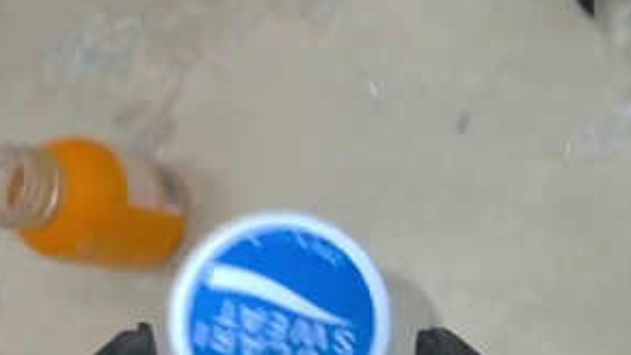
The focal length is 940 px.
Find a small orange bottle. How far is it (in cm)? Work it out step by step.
Pixel: (89, 198)
Edge pixels: (71, 258), (88, 138)
Apparent span = sqrt((88 - 71)^2 + (258 - 138)^2) = 121 px
Actual span ≈ 5.9 cm
Distance from the camera = focal length * actual span / apparent span = 940 * 5.9 / 121 = 45.8 cm
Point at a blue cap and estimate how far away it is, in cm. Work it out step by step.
Pixel: (279, 306)
Edge pixels: (169, 324), (390, 324)
Apparent span = 390 - 169 = 221 px
Actual span ≈ 2.9 cm
Distance from the camera = focal length * actual span / apparent span = 940 * 2.9 / 221 = 12.3 cm
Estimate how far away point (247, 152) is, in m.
0.515
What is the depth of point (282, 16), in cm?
52.4
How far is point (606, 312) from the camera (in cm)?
41.2
